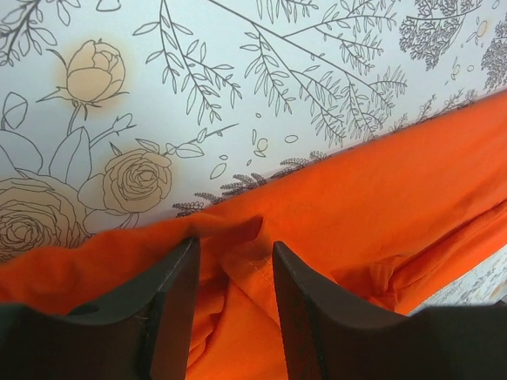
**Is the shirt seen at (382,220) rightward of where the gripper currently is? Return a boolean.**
true

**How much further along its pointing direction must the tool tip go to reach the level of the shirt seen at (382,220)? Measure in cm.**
5.7

